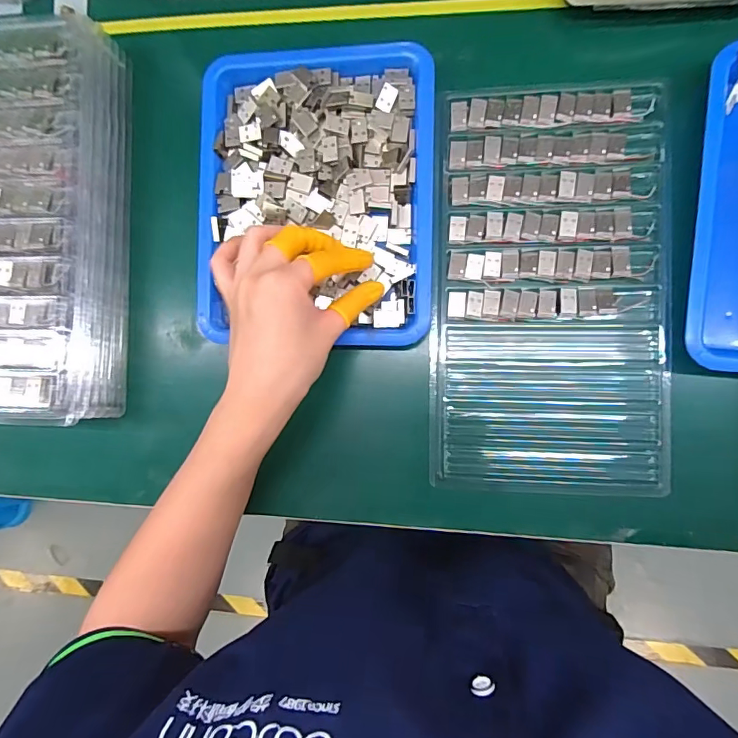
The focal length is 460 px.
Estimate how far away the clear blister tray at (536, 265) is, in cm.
33.5
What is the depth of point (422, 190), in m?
0.33
